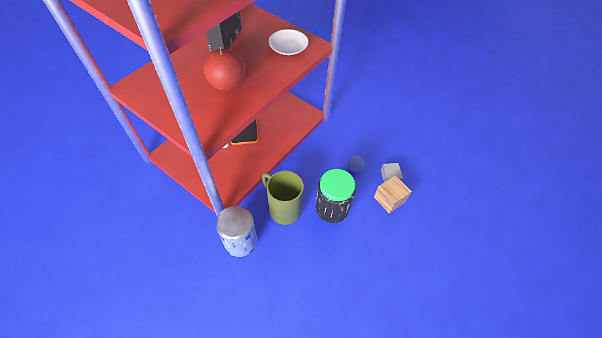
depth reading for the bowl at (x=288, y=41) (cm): 77.5
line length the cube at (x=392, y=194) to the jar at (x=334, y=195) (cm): 16.4
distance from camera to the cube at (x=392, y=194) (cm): 78.7
